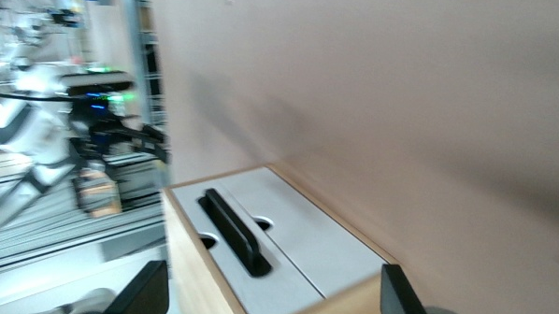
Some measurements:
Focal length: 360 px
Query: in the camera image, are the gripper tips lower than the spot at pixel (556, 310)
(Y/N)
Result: N.
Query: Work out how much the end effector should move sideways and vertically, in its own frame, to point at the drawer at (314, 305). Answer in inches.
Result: 1.0 to the right, 5.5 down
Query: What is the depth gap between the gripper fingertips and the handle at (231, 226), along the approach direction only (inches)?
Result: 12.0
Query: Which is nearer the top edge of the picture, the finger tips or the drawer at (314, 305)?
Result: The finger tips.
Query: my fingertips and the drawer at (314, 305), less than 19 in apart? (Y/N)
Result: Y.
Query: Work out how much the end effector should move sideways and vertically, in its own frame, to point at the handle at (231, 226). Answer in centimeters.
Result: 7.9 to the left, 9.2 down
